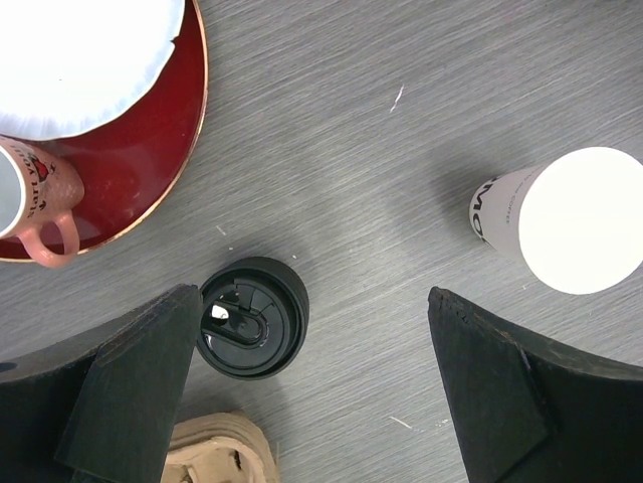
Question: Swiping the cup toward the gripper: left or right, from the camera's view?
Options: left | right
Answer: right

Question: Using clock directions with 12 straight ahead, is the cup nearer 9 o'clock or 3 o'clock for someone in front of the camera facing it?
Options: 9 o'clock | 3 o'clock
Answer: 3 o'clock

